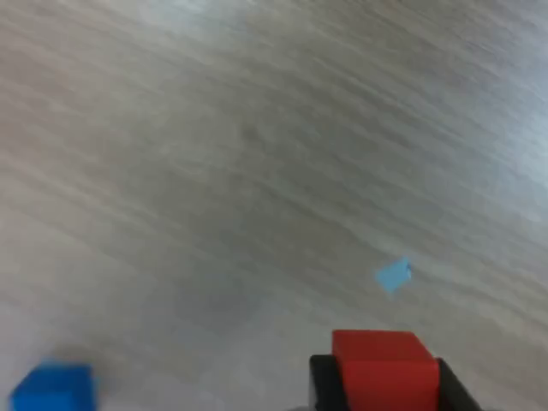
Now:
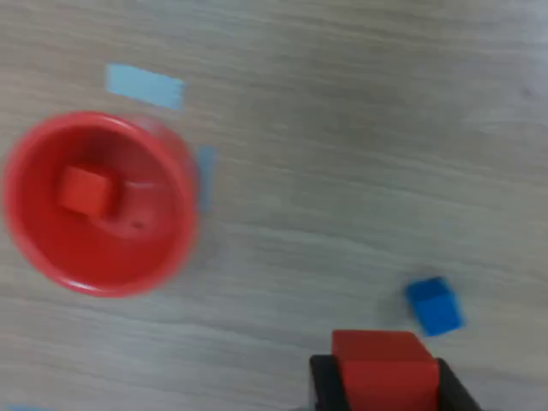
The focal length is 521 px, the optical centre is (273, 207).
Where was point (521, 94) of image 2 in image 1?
[237, 134]
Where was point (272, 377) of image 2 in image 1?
out of view
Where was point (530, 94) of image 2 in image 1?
[249, 137]
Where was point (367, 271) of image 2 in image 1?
out of view
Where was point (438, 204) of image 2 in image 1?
[100, 260]
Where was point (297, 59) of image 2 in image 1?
out of view
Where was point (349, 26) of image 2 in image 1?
out of view
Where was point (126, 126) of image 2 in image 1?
out of view
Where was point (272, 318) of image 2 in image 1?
out of view
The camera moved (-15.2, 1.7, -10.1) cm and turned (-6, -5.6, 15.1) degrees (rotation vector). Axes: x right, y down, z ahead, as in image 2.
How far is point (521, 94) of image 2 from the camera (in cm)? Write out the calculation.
Match in image 1: (237, 134)
Lens distortion: small
Without the rotation = (237, 134) rotated by (6, 5.6, -15.1) degrees = (262, 84)
Disparity in x = 262 - 521 = -259 px
Pixels from centre = 262 - 273 = -11 px
Depth = (focal length × move right - pixels from centre × move ahead) / disparity = (521 × (-15.2) - (-11) × (-10.1)) / (-259) = (-7919.2 - 111.1) / (-259) = -8030.3 / (-259) = 31.0 cm
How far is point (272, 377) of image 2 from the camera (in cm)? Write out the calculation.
Match in image 1: out of view, so can't triangulate
Estimated depth ≈ 37.3 cm
